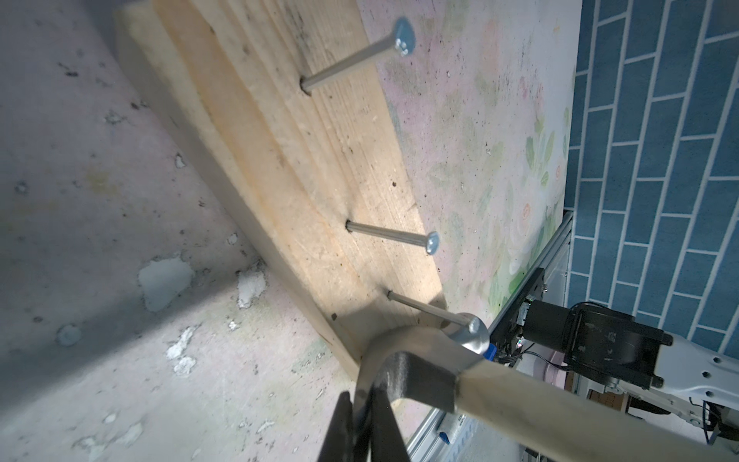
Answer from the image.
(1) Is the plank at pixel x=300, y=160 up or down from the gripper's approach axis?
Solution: up
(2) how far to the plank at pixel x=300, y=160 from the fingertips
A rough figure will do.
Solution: about 3 inches
